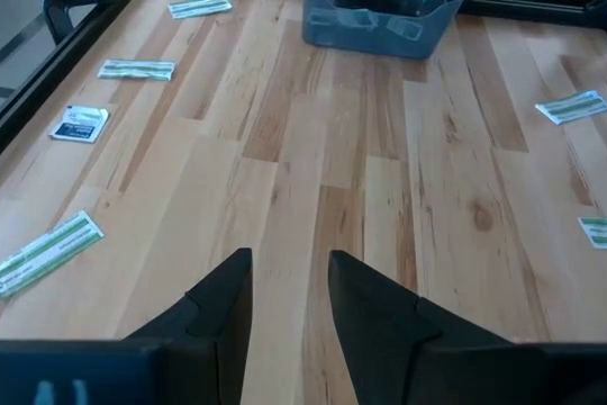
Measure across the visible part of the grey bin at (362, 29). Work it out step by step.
Real size: about 18.2 cm
Edges: (302, 29), (444, 29)
Apparent size = 444 - 302 = 142 px
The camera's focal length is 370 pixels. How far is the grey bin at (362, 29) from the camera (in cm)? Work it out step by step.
Distance = focal length * real size / apparent size = 370 * 18.2 / 142 = 47.4 cm
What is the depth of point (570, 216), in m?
0.347
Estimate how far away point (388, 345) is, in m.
0.069
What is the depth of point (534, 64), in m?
0.502
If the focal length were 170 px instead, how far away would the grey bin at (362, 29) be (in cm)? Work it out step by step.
Distance = focal length * real size / apparent size = 170 * 18.2 / 142 = 21.8 cm
